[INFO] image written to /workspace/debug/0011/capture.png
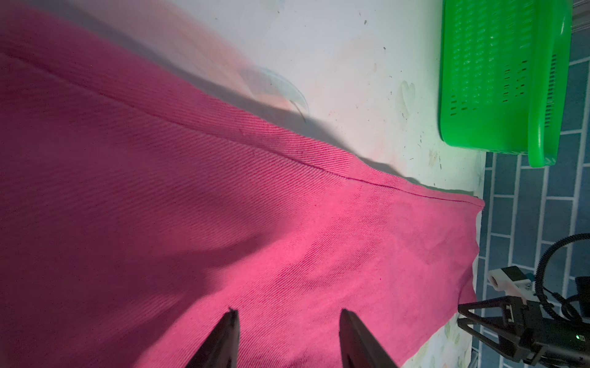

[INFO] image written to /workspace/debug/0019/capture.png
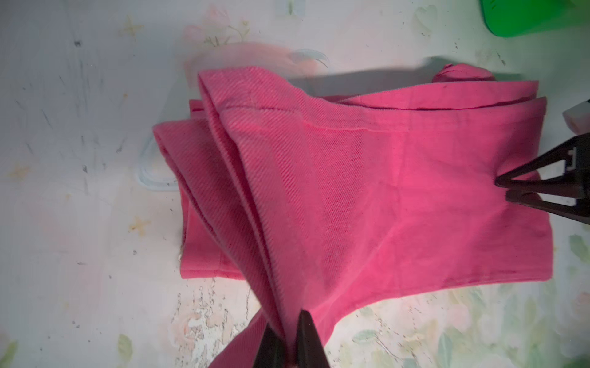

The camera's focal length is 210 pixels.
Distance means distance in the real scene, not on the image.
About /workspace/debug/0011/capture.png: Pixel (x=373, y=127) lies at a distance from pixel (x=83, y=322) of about 23.1 cm.
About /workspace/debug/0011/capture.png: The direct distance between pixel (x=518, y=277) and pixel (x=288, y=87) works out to 52.1 cm.
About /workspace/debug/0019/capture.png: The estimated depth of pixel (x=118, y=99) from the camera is 24.1 cm.
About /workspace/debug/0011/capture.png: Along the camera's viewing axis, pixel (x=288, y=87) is 14.1 cm out.
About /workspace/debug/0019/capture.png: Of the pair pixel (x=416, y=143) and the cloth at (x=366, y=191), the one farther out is pixel (x=416, y=143).
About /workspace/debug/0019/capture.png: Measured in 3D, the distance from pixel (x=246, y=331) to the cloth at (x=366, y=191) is 17.2 cm.
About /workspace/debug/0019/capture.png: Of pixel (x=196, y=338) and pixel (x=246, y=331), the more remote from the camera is pixel (x=196, y=338).
